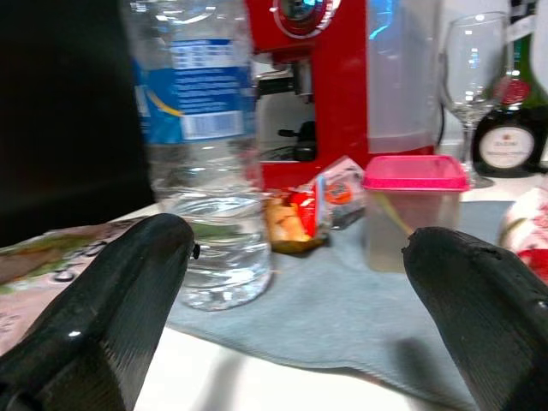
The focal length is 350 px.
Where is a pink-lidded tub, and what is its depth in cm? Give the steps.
Position in the image: (413, 190)
Opposite edges: (367, 214), (458, 213)
Apparent span = √((458 − 367)² + (214 − 213)²) = 91 px
Real span ≈ 5.1 cm
Distance = focal length × real span ÷ apparent span = 350 × 5.1 ÷ 91 = 19.6 cm
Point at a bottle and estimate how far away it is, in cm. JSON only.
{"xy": [191, 44], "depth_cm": 15.3}
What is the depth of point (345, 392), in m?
0.137
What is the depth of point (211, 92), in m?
0.161
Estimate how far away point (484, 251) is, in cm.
7.2
